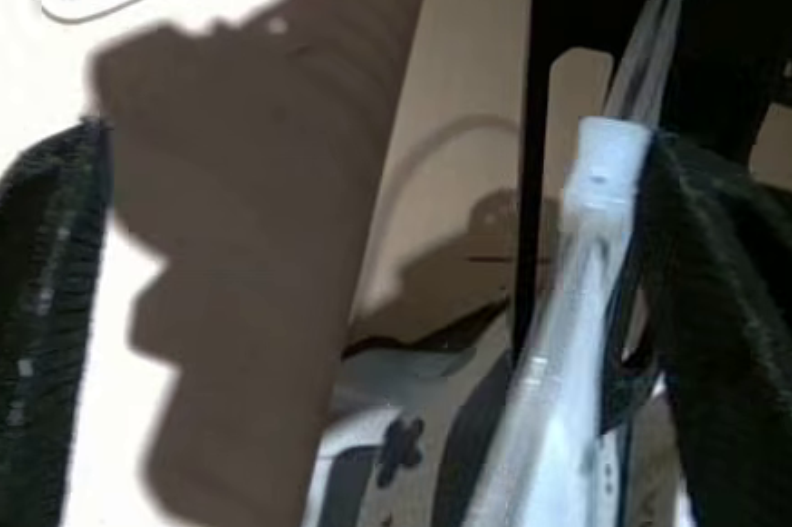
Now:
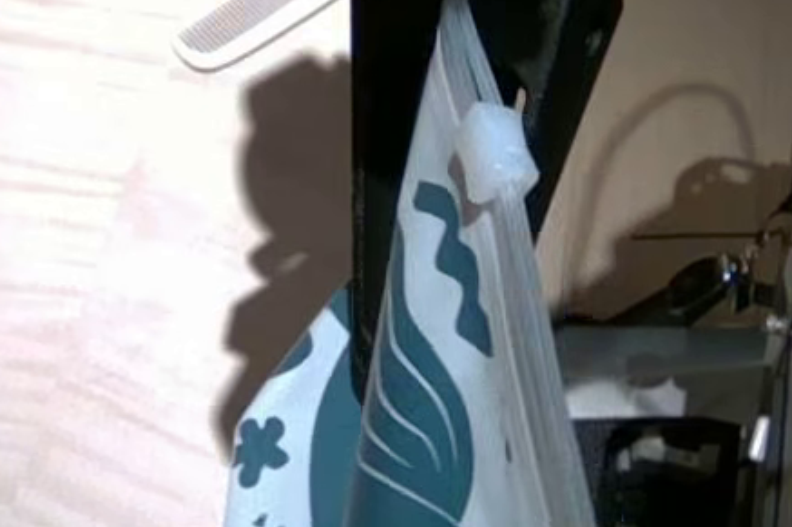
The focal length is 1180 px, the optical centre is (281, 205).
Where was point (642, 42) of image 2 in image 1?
[447, 69]
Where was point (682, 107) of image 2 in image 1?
[478, 139]
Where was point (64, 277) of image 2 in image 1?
out of view
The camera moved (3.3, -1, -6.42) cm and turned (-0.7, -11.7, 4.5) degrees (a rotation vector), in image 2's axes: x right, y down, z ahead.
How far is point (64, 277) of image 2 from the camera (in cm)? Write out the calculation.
Match in image 1: out of view, so can't triangulate
Depth by eye ≈ 41.6 cm
